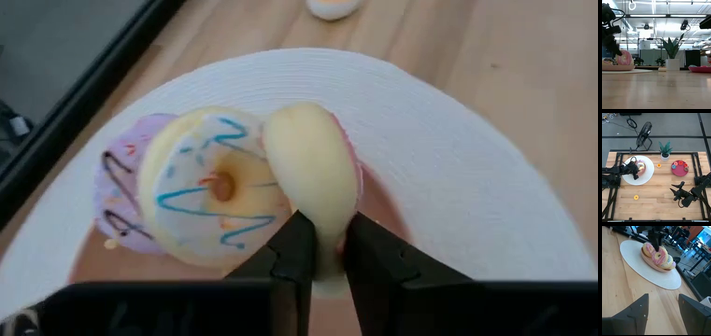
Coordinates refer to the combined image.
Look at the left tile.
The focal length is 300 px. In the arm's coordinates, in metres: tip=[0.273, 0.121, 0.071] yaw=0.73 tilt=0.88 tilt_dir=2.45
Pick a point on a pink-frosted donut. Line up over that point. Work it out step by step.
Pink-frosted donut: pixel (314, 177)
Where the gripper would land: (330, 224)
Error right in the picture ≈ -0.001 m
Error up in the picture ≈ 0.005 m
Picture right, in the arm's axes = (cos(yaw), sin(yaw)) = (cos(0.73), sin(0.73)) = (0.745, 0.667)
Picture up, in the arm's axes = (-sin(yaw), cos(yaw)) = (-0.667, 0.745)
Move = error right * picture right + error up * picture up = -0.001 * (0.745, 0.667) + 0.005 * (-0.667, 0.745) = (-0.004, 0.003) m
New position = tip + move = (0.273, 0.121) + (-0.004, 0.003) = (0.269, 0.124) m
Distance to move = sqrt((-0.004)^2 + 0.003^2) = 0.005 m
Lined up before moving (within 0.02 m)? 0.005 < 0.02, so yes
